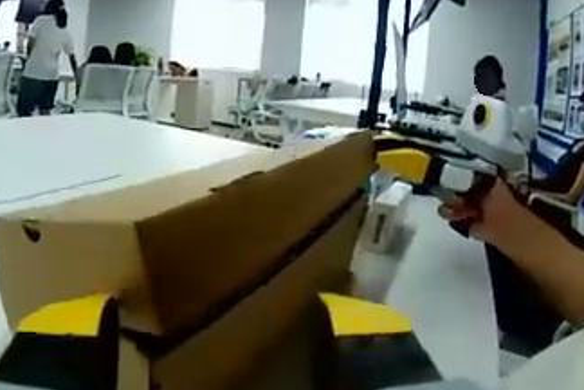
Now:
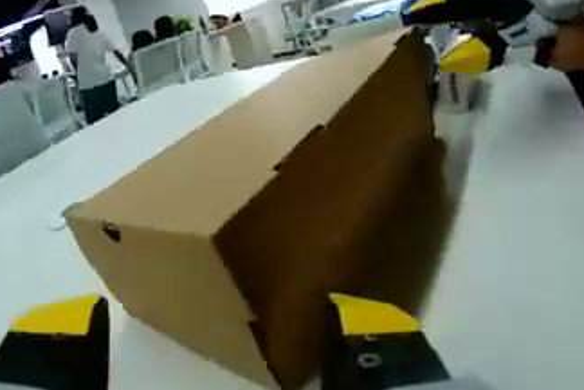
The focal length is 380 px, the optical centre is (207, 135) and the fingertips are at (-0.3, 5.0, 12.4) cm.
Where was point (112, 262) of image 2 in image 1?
[17, 263]
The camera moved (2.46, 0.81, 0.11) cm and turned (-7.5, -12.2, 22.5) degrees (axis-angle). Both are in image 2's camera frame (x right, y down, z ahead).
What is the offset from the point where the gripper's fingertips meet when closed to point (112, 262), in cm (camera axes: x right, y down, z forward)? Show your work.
In image 1: (17, 263)
Lens distortion: too large to triangulate
Depth ≈ 20.6 cm
Right of the camera ≈ -5.5 cm
Down from the camera ≈ 7.4 cm
From the fingertips = (right, down, depth) - fingertips = (-5.5, 7.4, 20.6) - (-0.3, 5.0, 12.4) = (-5.2, 2.4, 8.2) cm
Between the fingers? no
